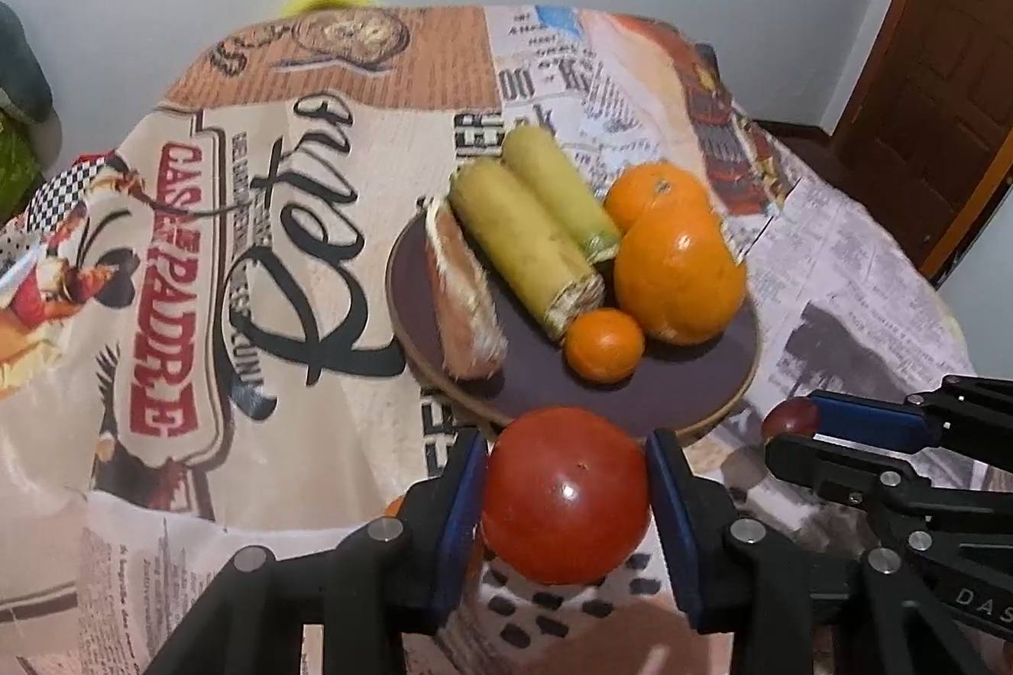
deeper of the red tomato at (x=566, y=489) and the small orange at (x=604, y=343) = small orange
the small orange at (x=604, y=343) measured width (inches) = 1.4
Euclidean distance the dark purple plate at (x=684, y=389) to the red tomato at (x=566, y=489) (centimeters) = 12.6
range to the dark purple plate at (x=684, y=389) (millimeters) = 215
